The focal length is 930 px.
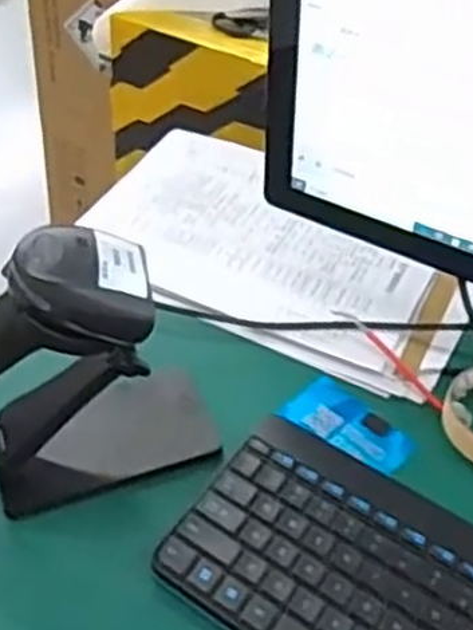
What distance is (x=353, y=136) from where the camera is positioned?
64.0 cm

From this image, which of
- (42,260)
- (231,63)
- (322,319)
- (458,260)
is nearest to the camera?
(42,260)

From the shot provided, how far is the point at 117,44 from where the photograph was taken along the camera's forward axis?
982 millimetres

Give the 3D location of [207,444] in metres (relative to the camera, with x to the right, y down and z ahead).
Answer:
(-0.021, 0.086, 0.653)

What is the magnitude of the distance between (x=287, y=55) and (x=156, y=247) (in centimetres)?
24.1

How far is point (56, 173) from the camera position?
1.804m

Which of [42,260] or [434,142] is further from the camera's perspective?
[434,142]

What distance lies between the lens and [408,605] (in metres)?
0.563

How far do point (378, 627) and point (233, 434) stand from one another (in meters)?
0.159

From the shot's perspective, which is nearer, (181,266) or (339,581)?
(339,581)

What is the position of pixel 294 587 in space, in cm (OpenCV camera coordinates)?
(3.3, 15.6, 57.1)

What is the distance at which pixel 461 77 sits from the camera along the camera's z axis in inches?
22.86

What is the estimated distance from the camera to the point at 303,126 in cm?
65.3

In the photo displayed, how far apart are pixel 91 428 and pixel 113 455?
0.023 meters

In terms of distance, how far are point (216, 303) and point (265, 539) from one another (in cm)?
21.5

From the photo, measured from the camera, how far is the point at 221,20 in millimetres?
952

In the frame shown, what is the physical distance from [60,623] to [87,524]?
0.062 meters

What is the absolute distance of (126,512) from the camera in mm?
621

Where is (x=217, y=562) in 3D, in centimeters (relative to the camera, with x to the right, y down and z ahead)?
(-1.2, 14.4, 57.9)

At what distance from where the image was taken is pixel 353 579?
575mm

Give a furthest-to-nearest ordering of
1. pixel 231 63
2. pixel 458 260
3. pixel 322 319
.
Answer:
pixel 231 63, pixel 322 319, pixel 458 260

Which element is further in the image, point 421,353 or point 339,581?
point 421,353

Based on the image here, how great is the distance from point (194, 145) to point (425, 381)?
33.7cm
